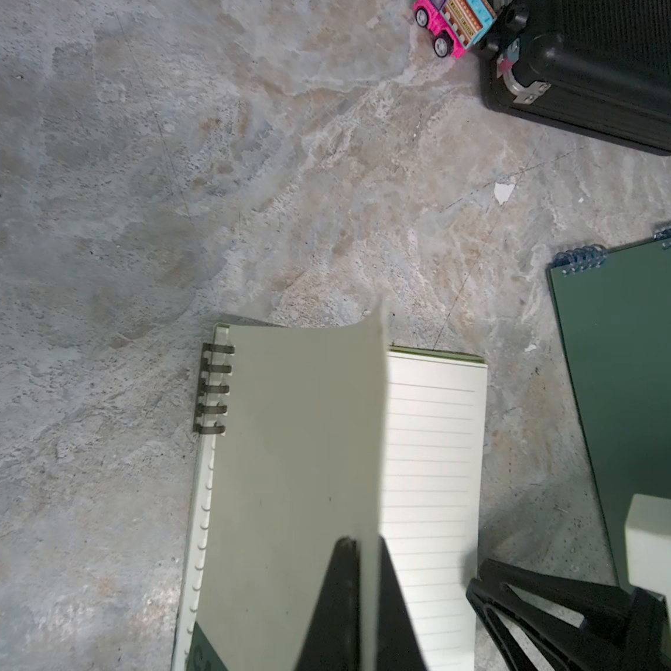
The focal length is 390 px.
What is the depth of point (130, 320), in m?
0.21
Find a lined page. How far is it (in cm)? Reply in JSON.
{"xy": [439, 389], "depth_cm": 26.6}
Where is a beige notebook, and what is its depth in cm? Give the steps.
Pixel: (411, 499)
Edges: (196, 490), (478, 503)
Size in the image = √((478 - 196)² + (503 - 490)²) = 282 px
Physical size ≈ 18.1 cm
Depth = focal length × physical size / size in the image = 390 × 18.1 / 282 = 25.0 cm
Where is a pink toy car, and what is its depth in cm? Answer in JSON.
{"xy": [455, 13], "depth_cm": 26.0}
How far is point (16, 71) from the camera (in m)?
0.20
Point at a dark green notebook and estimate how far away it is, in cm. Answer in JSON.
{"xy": [626, 303], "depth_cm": 33.2}
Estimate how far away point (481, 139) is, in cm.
29.5
